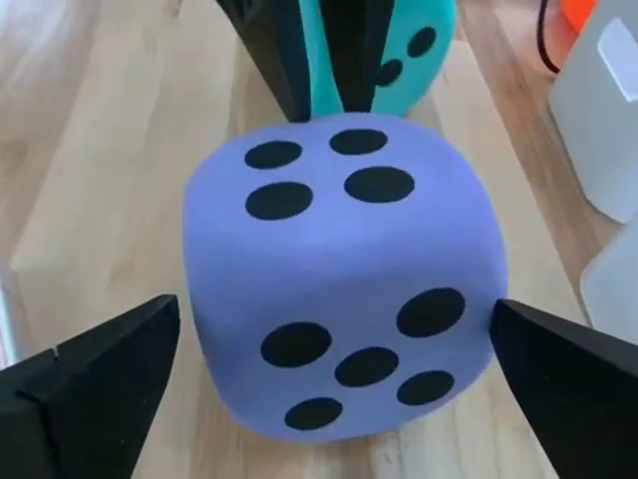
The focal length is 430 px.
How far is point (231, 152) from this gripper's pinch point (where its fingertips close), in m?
0.056

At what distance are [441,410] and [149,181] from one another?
17.3 centimetres

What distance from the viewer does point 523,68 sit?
328mm

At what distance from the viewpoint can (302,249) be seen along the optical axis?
9.3 centimetres

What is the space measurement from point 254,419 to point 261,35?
0.115m

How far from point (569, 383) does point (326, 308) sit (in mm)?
48

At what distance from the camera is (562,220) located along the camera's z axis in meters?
0.244

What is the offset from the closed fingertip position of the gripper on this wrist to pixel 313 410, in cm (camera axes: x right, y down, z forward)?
(-0.7, 2.5, 0.3)

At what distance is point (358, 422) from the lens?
119 millimetres

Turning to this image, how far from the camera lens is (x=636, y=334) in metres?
0.181

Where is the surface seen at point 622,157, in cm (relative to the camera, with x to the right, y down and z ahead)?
(15.6, -4.2, 22.8)

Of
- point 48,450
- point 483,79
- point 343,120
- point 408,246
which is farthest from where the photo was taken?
point 483,79

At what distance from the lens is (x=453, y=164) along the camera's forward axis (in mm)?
109

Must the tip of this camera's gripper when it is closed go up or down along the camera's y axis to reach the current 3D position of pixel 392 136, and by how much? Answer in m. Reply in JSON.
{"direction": "up", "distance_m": 0.047}

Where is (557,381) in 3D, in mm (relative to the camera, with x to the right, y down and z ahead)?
(46, 28, 86)

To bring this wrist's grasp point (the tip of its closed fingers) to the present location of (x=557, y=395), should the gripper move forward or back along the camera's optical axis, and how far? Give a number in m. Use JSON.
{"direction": "back", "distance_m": 0.024}

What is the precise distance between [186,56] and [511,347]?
266mm

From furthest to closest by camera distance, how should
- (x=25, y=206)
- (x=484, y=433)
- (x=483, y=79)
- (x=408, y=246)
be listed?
1. (x=483, y=79)
2. (x=25, y=206)
3. (x=484, y=433)
4. (x=408, y=246)

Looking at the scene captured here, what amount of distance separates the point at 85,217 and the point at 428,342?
0.170 metres

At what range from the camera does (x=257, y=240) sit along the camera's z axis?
3.75 inches

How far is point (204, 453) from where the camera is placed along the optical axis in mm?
152

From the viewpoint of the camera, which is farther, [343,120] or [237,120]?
[237,120]

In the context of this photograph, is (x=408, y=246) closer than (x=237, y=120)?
Yes

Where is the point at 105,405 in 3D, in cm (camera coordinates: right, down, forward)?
(-3.7, 2.9, 7.2)

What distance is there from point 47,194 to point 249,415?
163 mm

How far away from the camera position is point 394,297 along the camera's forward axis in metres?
0.096

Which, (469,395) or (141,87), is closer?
(469,395)
